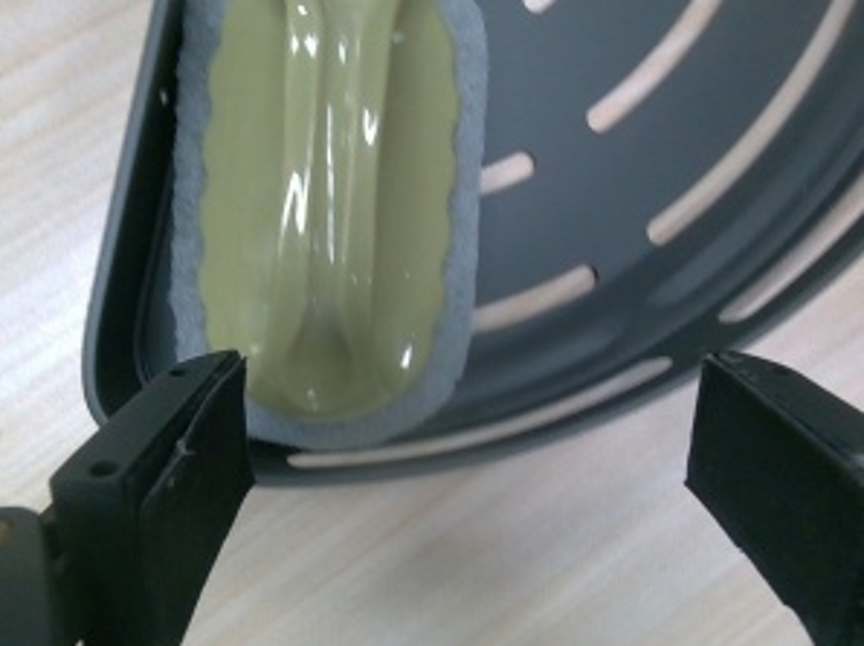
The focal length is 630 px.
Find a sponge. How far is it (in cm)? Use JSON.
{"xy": [323, 204], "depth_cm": 14.5}
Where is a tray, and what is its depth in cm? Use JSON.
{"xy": [726, 160], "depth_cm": 20.2}
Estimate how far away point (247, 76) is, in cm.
15.0
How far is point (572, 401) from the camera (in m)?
0.203
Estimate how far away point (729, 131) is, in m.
0.200
